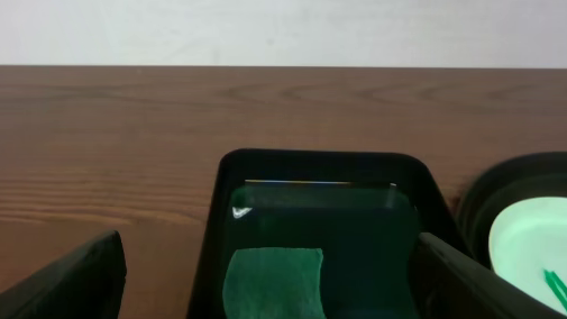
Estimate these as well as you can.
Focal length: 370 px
**Question:** How far is the white plate at 555,234 from my fingertips?
a) 7.9 inches
b) 12.8 inches
**Answer:** b

**Question:** wrist cam: the green sponge at 271,288 above or below the jaws' center line, how far
a) 5.1 inches up
b) 5.1 inches down
**Answer:** b

**Question:** how far do I still have to push forward to be even with the green sponge at 271,288
a) 3.7 inches
b) 2.0 inches
c) 6.8 inches
d) 12.4 inches
**Answer:** a

